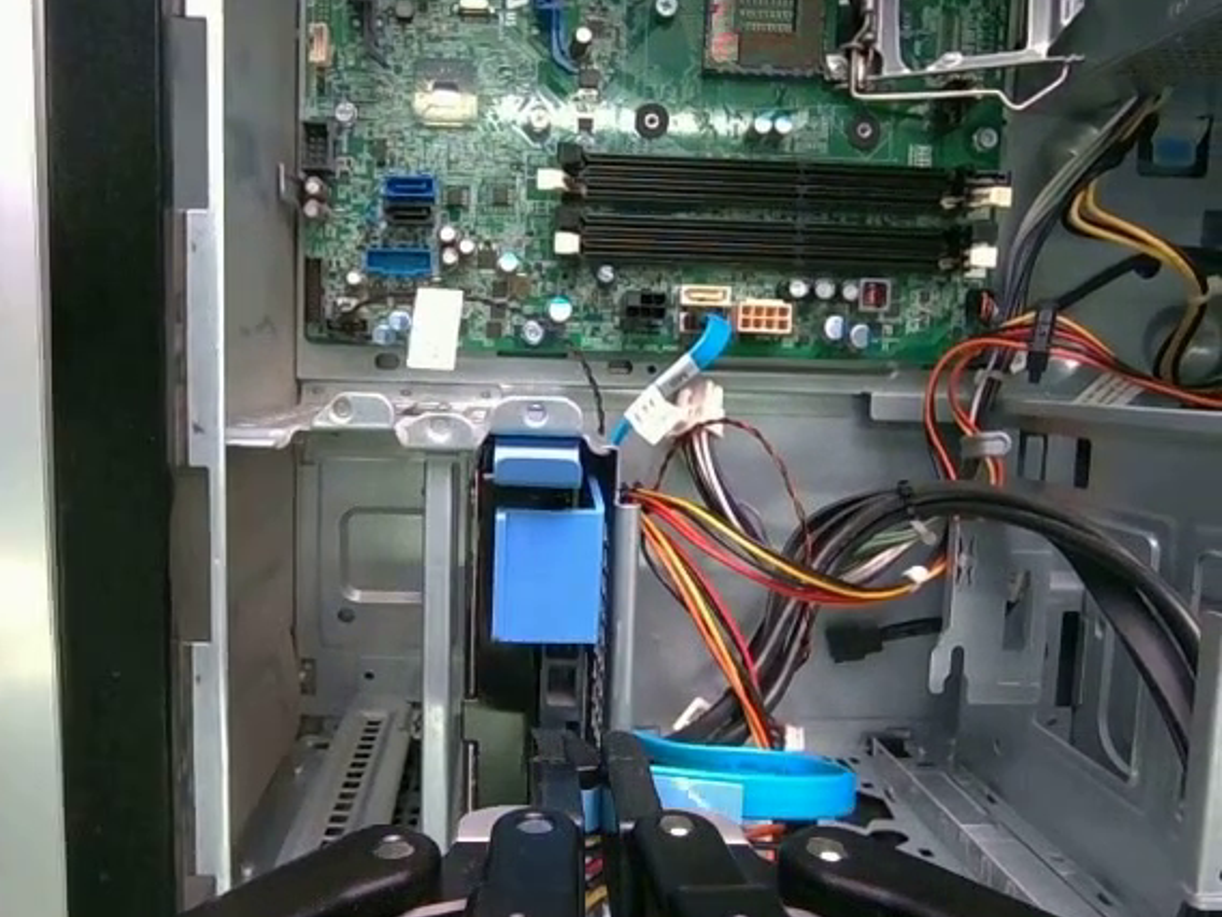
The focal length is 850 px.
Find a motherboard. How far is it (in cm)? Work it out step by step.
Pixel: (588, 121)
Edges: (300, 137), (1001, 137)
Apparent span = 1001 - 300 = 701 px
Real span ≈ 24.3 cm
Depth = focal length · real span / apparent span = 850 · 24.3 / 701 = 29.5 cm
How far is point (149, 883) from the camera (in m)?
0.150
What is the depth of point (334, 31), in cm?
28.6
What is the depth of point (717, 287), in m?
0.292
